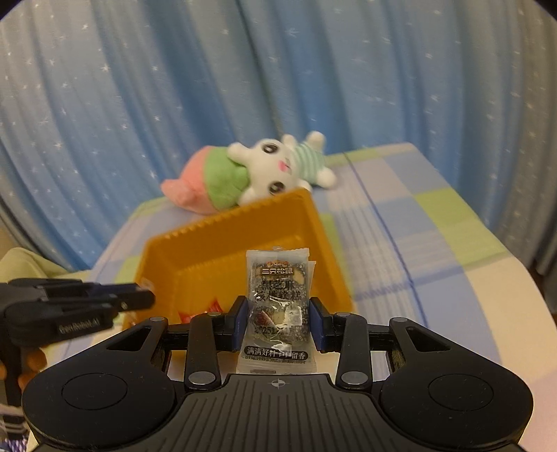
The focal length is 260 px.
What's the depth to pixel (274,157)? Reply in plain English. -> Measured from the camera, pixel (274,157) is 17.8 inches away.
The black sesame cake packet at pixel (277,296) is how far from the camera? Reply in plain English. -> The z-distance from the camera to the black sesame cake packet at pixel (277,296) is 5.5 inches.
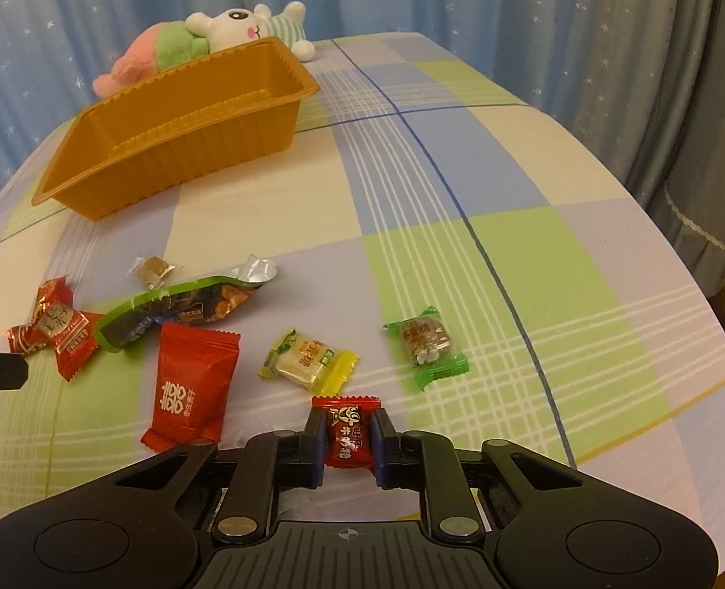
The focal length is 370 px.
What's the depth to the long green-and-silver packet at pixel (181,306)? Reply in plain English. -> Measured from the camera, the long green-and-silver packet at pixel (181,306) is 7.7 inches away.
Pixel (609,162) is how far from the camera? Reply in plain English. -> The z-distance from the camera to pixel (609,162) is 39.9 inches.
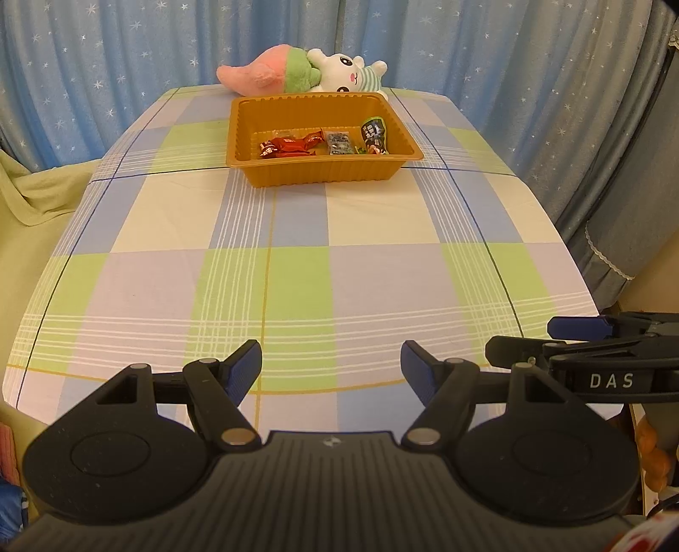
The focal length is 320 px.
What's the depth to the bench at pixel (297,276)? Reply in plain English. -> Measured from the camera, the bench at pixel (297,276) is 13.9 inches away.
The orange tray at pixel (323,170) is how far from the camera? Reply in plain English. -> The z-distance from the camera to the orange tray at pixel (323,170) is 17.0 inches.
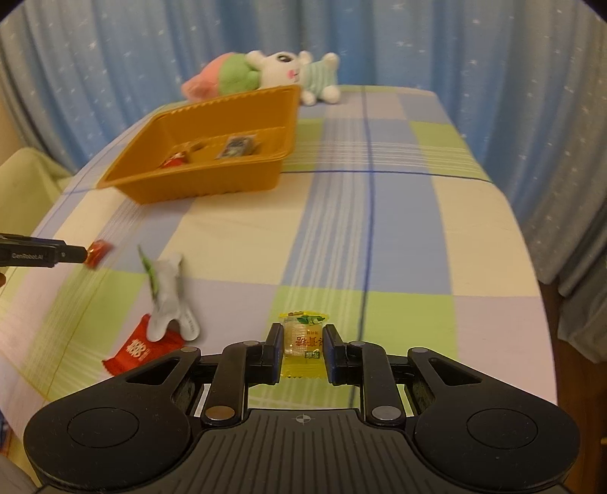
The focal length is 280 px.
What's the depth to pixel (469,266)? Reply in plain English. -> Measured from the camera, pixel (469,266) is 9.1 inches away.
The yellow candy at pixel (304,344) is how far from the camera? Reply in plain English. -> The z-distance from the camera to the yellow candy at pixel (304,344) is 5.3 inches.
